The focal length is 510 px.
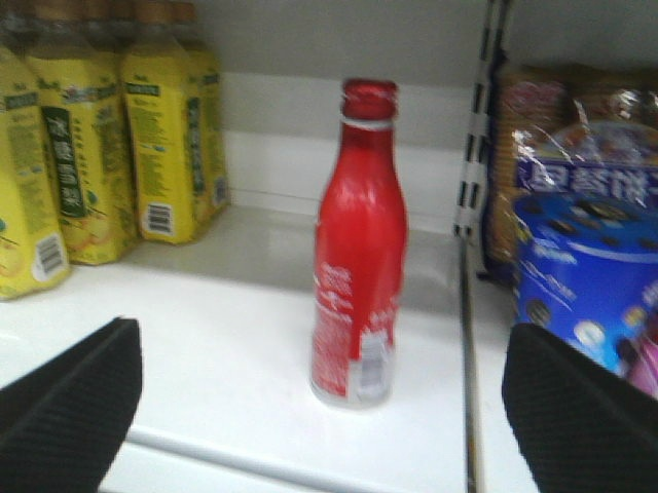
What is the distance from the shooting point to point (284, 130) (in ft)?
1.837

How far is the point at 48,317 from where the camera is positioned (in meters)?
0.377

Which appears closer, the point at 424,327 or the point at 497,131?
the point at 424,327

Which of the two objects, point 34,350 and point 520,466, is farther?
point 34,350

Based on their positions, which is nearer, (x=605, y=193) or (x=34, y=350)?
(x=34, y=350)

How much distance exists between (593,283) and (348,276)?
5.41 inches

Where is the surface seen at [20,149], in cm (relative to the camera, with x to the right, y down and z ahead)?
(-22.2, -5.8, 36.6)

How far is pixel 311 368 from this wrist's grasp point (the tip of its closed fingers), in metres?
0.211

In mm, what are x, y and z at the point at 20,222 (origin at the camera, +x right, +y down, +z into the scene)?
(-227, -6, 374)

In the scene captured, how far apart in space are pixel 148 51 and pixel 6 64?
0.112 meters

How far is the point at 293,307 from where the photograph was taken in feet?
1.346

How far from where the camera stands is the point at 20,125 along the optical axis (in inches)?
14.31

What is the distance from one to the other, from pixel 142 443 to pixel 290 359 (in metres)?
0.105

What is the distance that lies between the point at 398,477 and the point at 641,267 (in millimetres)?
170

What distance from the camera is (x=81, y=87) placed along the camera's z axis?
39.5cm

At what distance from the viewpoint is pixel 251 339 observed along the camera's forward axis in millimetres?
368

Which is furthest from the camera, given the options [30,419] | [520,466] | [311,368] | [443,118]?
[443,118]

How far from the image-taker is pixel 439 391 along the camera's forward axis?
0.328 m

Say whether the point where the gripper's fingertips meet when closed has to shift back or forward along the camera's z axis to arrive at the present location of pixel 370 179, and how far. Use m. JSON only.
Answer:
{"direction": "forward", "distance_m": 0.143}

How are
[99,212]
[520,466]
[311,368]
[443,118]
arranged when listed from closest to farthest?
[520,466] → [311,368] → [99,212] → [443,118]

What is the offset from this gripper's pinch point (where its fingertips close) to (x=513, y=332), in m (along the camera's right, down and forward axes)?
(0.040, -0.008, -0.008)

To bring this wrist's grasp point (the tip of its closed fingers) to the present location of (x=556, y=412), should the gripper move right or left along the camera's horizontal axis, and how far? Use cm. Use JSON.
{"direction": "right", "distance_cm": 4.1}

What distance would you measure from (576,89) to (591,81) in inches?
0.50

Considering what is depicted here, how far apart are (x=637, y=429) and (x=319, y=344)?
237 millimetres

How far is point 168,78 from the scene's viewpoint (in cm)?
43.8

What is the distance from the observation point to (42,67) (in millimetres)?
378

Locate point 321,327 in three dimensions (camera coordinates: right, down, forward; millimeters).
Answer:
(-5, 57, 296)
